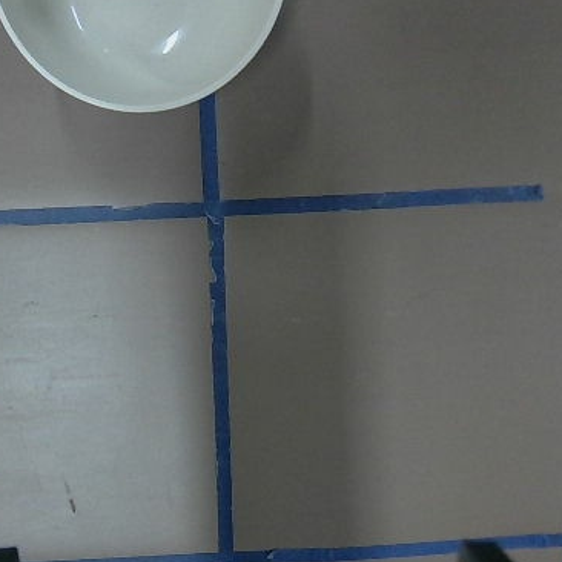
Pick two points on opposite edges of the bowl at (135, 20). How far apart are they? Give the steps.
Real size ≈ 13.8 cm
Edges: (2, 22), (274, 22)
Size in pixels = 274 - 2 = 272 px
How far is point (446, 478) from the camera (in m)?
0.448
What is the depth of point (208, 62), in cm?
40.3
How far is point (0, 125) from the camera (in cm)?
40.9
